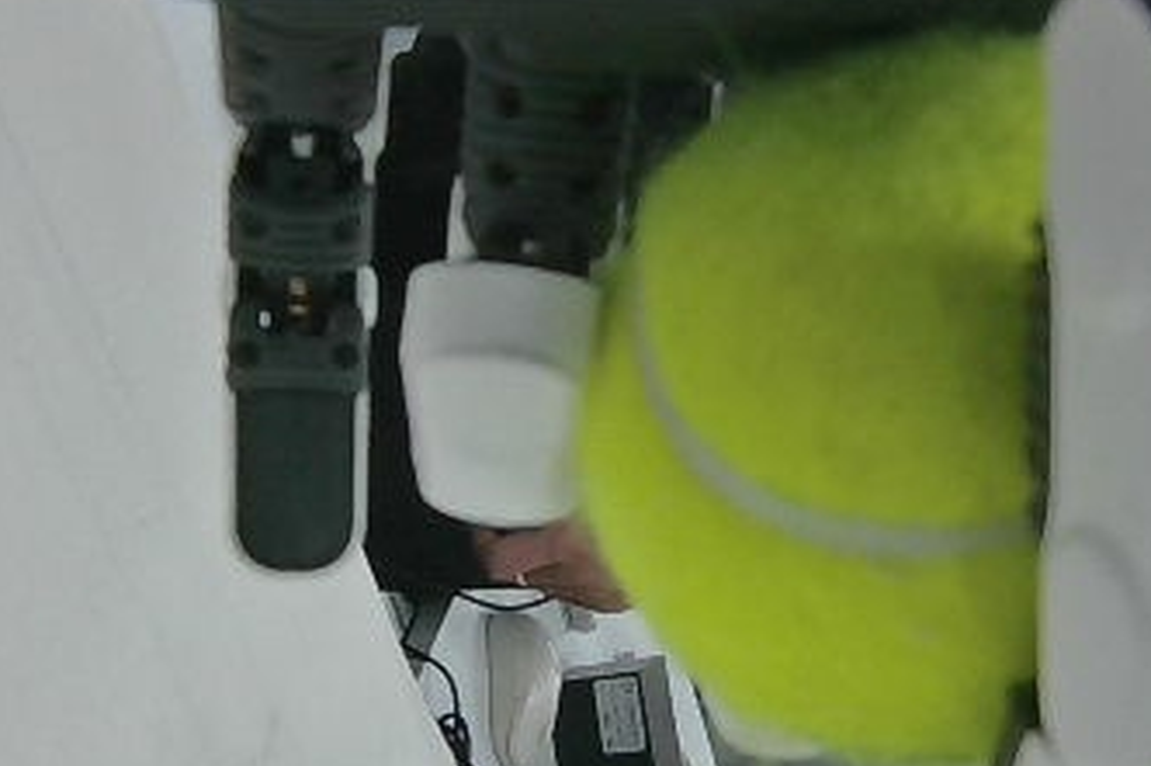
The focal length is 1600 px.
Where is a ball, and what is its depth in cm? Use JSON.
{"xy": [837, 403], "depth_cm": 10.5}
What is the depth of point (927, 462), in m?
0.103
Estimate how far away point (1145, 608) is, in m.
0.087
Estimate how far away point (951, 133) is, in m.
0.104
